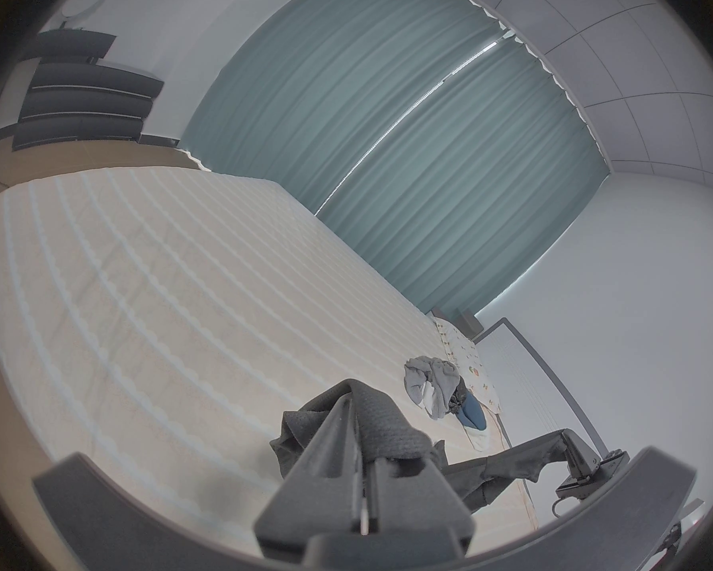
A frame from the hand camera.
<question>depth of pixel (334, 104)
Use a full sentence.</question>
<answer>From where the picture was taken, pixel (334, 104) is about 124.5 cm away.</answer>
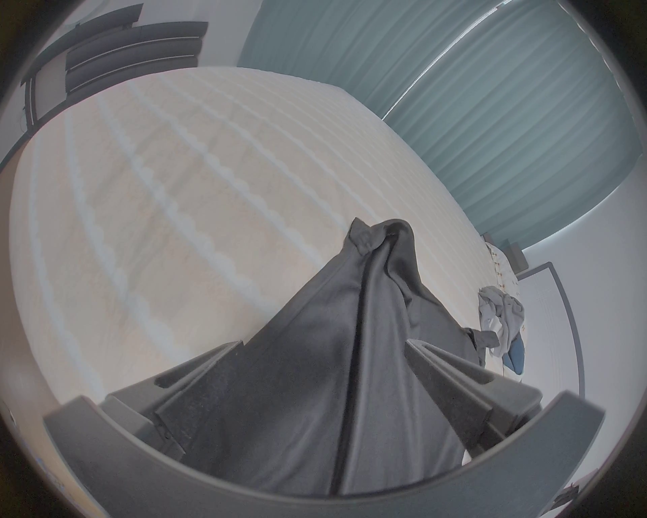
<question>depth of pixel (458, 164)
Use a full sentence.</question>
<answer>From where the picture was taken, pixel (458, 164) is about 100.4 cm away.</answer>
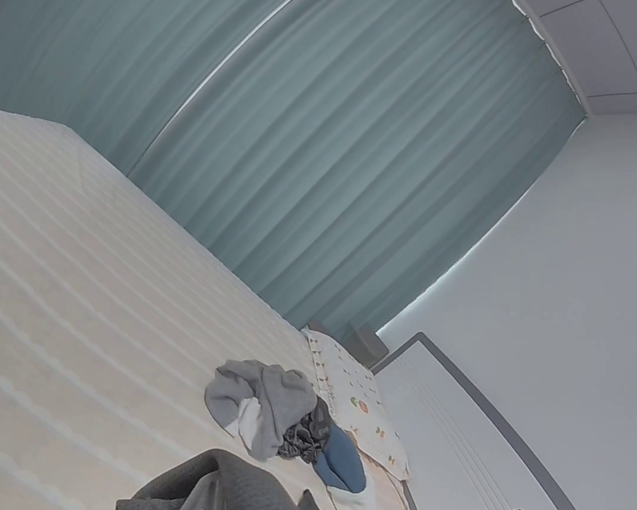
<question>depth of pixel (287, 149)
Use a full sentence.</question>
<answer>From where the picture was taken, pixel (287, 149) is about 158.7 cm away.</answer>
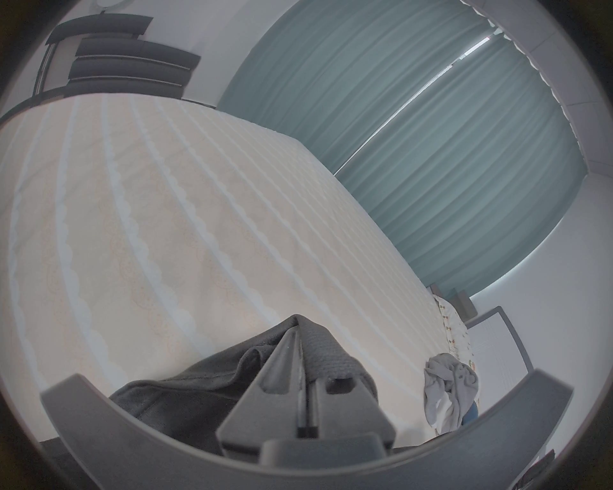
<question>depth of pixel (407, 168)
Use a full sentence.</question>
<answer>From where the picture was taken, pixel (407, 168) is about 104.5 cm away.</answer>
